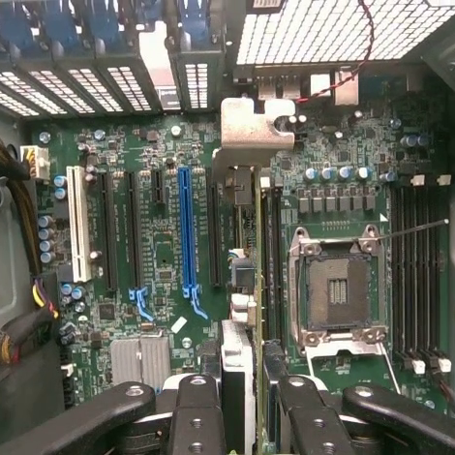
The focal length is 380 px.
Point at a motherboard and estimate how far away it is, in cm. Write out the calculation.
Position in the image: (153, 247)
Endpoints: (40, 240), (446, 244)
Span in pixels = sqrt((446 - 40)**2 + (244 - 240)**2) = 406 px
Physical span ~ 31.8 cm
Depth = focal length * physical span / span in pixels = 380 * 31.8 / 406 = 29.8 cm
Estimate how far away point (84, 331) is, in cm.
29.7
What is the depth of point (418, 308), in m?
0.302
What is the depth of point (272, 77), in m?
0.275
